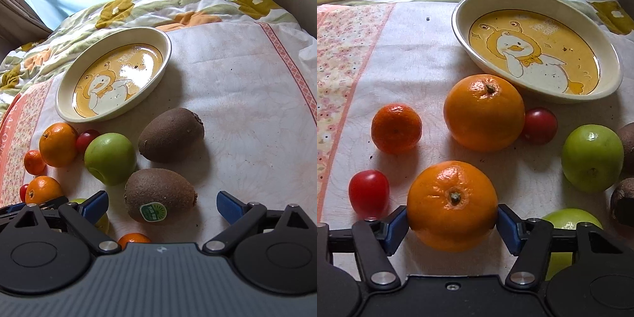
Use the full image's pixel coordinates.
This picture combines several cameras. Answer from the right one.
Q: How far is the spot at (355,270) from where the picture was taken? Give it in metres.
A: approx. 0.140 m
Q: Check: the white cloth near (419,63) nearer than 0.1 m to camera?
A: no
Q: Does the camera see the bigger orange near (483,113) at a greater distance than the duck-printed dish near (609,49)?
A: no
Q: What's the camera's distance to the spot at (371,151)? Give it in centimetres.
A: approx. 18.0 cm
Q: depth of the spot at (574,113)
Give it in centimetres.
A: approx. 21.9 cm
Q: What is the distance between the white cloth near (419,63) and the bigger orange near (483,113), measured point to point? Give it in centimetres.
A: approx. 11.5 cm
